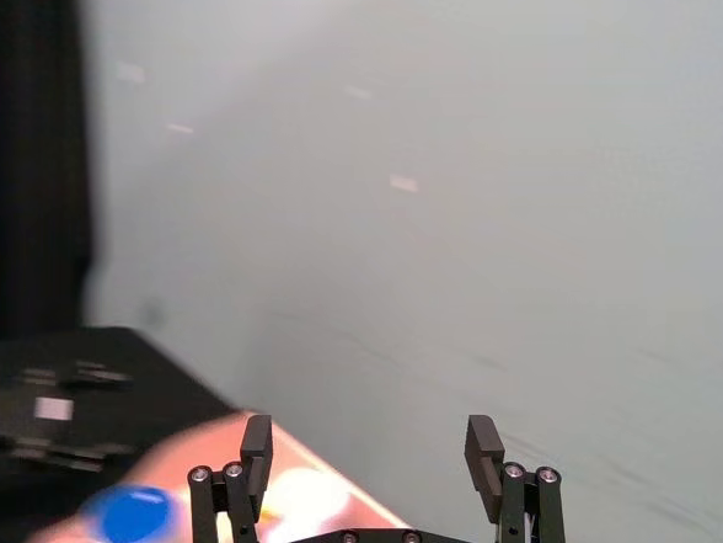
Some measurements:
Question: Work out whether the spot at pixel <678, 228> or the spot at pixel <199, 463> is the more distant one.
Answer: spot at pixel <199, 463>

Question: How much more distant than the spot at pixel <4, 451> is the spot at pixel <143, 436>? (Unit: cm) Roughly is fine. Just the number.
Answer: 23

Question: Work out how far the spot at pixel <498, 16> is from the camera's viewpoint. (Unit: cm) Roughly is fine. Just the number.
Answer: 42

